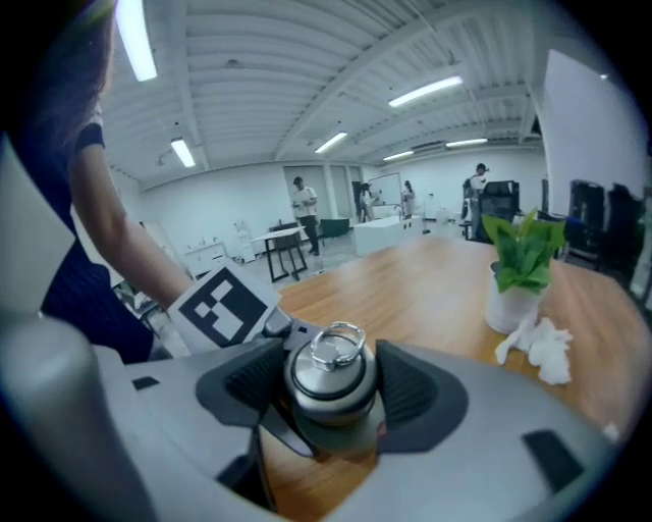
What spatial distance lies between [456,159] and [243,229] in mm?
6430

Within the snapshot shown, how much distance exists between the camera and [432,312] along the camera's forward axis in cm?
25.1

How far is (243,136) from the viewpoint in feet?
8.040

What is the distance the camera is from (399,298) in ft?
1.034

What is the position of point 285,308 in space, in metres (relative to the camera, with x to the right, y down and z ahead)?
(-0.100, 0.111, 0.355)

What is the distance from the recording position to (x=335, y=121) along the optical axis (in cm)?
259.5

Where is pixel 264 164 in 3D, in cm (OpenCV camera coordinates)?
(-175.1, -272.1, 367.2)

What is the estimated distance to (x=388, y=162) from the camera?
499.3 centimetres

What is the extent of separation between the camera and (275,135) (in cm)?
276.5

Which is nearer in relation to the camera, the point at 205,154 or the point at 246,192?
the point at 205,154

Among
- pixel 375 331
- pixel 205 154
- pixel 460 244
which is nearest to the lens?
pixel 375 331

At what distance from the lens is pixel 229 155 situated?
2959mm

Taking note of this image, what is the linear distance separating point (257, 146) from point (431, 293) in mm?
4368

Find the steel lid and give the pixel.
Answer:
[328,370]

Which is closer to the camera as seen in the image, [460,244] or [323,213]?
[460,244]

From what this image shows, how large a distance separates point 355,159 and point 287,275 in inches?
190.26

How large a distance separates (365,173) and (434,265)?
5807 millimetres

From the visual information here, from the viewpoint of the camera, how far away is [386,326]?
24.8 centimetres
